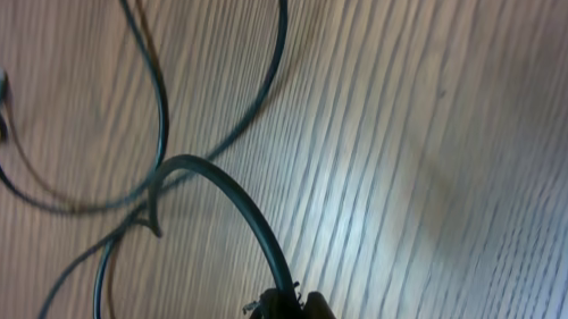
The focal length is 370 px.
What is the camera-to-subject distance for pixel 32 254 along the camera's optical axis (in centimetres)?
30.5

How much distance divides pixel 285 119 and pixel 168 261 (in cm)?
13.0

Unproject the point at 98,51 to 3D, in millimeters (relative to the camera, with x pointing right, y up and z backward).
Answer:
(-134, 78, -276)

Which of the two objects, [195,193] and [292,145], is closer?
[292,145]

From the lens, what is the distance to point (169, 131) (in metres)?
0.26

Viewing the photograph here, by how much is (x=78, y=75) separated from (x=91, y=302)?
0.17 metres

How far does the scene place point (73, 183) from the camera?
288 mm

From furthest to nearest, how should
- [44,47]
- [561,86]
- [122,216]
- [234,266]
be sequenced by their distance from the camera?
[44,47] > [122,216] > [234,266] > [561,86]

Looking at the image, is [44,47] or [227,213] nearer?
[227,213]

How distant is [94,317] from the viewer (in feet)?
0.93

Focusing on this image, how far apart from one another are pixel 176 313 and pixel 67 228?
0.11 metres

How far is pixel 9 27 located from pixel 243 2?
20.5 cm

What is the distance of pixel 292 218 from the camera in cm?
22.7

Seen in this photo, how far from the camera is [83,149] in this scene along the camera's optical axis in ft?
0.93

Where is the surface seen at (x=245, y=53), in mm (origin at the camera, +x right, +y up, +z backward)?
(-23, 66, -235)

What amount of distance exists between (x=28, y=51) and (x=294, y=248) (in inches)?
10.19

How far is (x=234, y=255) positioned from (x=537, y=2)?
0.22m

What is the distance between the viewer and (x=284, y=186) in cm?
22.8

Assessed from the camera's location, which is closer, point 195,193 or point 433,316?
point 433,316

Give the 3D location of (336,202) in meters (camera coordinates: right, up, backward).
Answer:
(0.032, -0.026, -0.217)

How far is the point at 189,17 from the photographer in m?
0.25

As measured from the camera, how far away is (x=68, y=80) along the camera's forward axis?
0.940 feet

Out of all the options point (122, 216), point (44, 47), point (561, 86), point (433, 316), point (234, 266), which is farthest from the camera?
point (44, 47)
